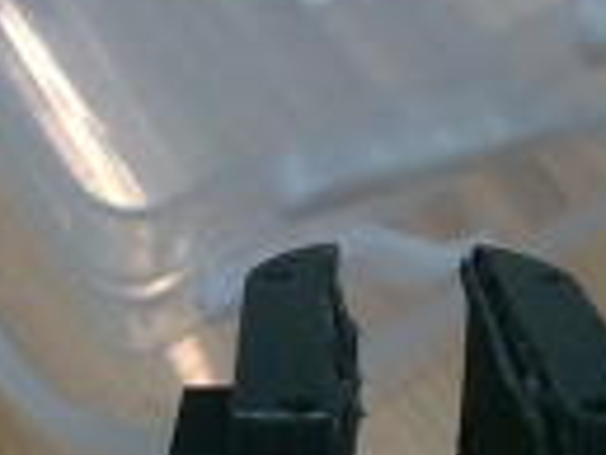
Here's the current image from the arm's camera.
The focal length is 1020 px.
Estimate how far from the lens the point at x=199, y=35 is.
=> 29.3 centimeters or so.
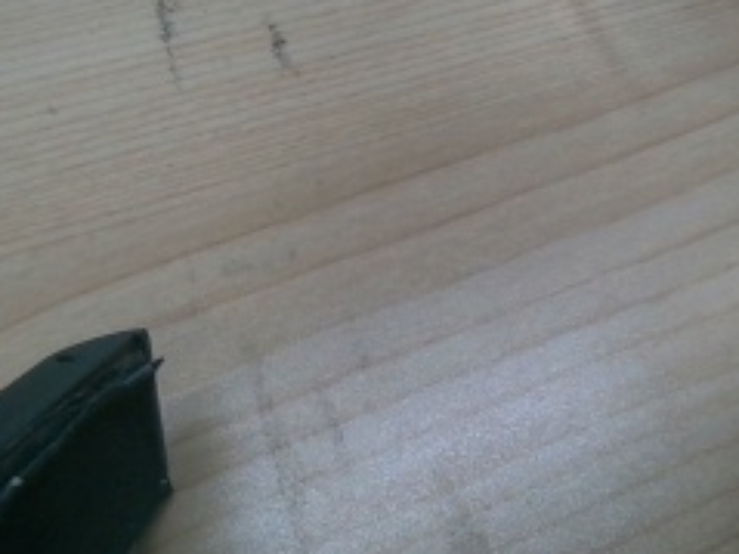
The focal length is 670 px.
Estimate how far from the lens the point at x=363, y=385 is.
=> 10.5 centimeters or so.
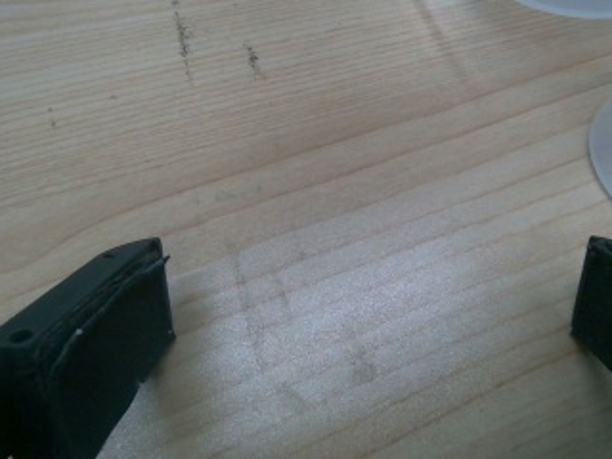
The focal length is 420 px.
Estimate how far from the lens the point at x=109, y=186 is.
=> 11.8 centimeters or so.
